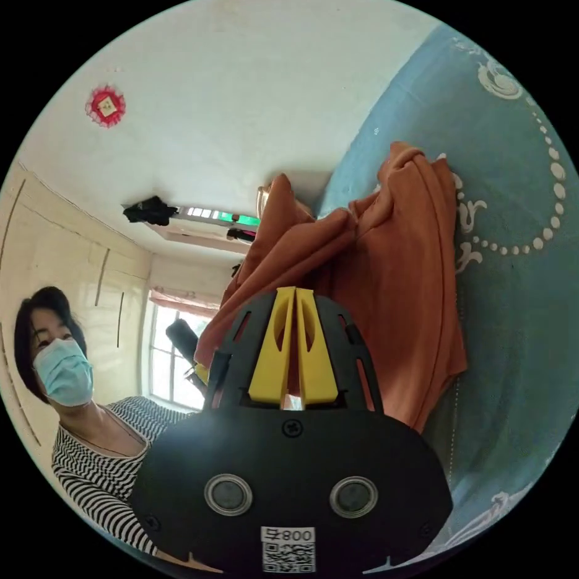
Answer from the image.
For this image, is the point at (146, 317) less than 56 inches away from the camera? no
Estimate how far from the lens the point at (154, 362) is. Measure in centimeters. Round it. 295 centimeters
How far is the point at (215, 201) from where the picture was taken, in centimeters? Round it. 105 centimeters
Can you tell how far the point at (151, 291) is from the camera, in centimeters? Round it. 284 centimeters
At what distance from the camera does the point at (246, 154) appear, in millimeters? 617 millimeters
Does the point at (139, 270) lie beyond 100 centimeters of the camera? yes
